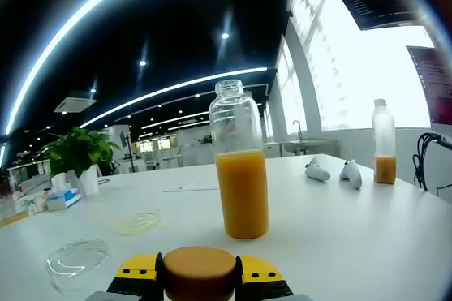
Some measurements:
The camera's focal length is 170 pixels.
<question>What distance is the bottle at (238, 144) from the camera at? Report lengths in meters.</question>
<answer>0.202 m</answer>
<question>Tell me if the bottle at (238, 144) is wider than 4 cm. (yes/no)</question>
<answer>Yes</answer>
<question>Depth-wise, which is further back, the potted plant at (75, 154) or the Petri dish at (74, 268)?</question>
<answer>The potted plant</answer>
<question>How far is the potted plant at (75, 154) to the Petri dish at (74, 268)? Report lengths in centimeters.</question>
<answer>56.9 cm</answer>
